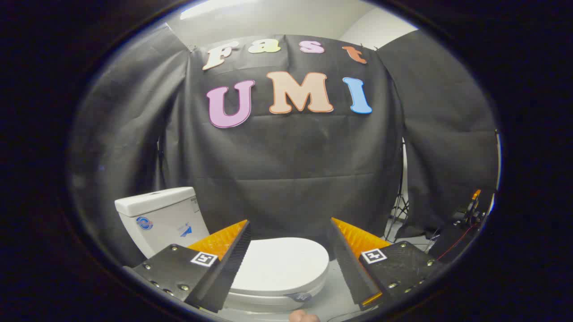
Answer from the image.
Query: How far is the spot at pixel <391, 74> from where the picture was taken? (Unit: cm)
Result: Approximately 71.2 cm
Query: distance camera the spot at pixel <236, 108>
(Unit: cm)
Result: Approximately 78.8 cm
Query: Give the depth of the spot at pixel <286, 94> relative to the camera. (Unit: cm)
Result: Approximately 77.0 cm
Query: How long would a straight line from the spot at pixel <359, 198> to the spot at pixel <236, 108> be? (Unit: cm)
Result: Approximately 96.5 cm
